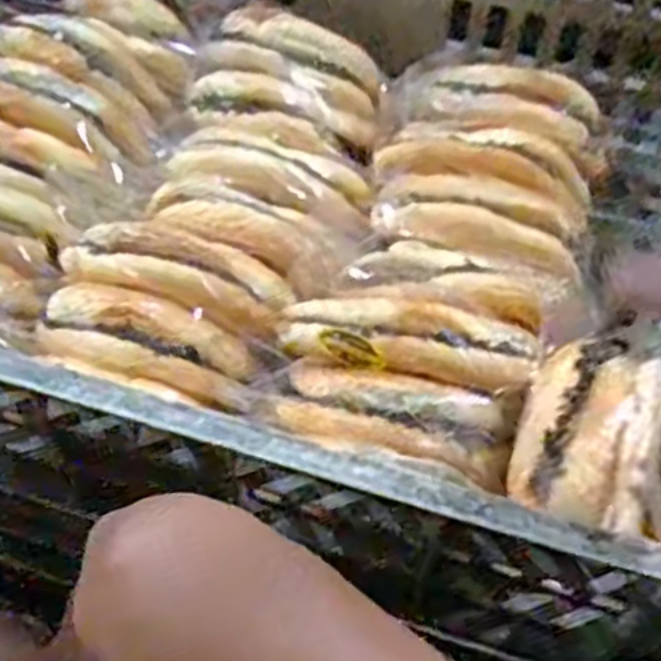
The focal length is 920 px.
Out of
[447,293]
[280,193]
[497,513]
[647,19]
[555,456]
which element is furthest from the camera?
[647,19]

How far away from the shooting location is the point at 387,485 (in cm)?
39.3

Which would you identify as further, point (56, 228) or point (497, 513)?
point (56, 228)

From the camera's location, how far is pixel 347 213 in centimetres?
61.8

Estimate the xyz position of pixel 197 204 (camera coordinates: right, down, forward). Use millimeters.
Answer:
(-83, -75, 585)

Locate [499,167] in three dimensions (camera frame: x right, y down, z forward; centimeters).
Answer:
(10.3, -9.8, 61.8)

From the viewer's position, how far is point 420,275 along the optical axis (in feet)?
1.834

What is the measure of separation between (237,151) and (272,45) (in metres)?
0.103

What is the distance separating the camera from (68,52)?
669 millimetres

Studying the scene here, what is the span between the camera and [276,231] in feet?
1.922

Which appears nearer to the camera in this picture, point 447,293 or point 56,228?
point 447,293

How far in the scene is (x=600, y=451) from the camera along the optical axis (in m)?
0.480

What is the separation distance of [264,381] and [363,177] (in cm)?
17.2

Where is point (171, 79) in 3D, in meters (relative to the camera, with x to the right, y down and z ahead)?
(-0.118, -0.178, 0.703)

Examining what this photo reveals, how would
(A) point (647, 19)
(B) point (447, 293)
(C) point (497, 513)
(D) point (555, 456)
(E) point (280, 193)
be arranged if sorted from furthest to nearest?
(A) point (647, 19)
(E) point (280, 193)
(B) point (447, 293)
(D) point (555, 456)
(C) point (497, 513)

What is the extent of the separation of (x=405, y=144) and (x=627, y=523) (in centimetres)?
30.1

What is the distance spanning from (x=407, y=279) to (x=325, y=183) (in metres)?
0.100

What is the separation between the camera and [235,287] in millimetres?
554

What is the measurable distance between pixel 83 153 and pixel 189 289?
0.470 ft

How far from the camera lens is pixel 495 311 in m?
0.546

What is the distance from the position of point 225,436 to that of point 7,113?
34.1 centimetres

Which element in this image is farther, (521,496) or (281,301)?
(281,301)

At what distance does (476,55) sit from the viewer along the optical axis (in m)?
0.714
